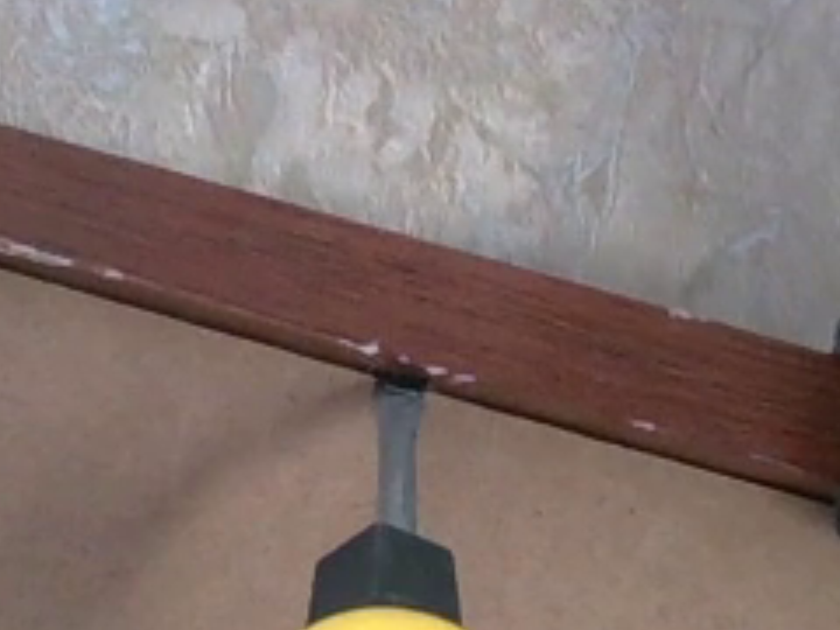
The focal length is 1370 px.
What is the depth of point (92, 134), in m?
0.182
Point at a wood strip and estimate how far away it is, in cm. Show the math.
Position in the image: (516, 341)
Edges: (347, 364), (384, 232)
Size in the image = sqrt((384 - 347)**2 + (364 - 232)**2) = 137 px
Real size ~ 1.6 cm
Depth = focal length * real size / size in the image = 1370 * 1.6 / 137 = 16.0 cm
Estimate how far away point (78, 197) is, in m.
0.168
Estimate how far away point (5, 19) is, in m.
0.187
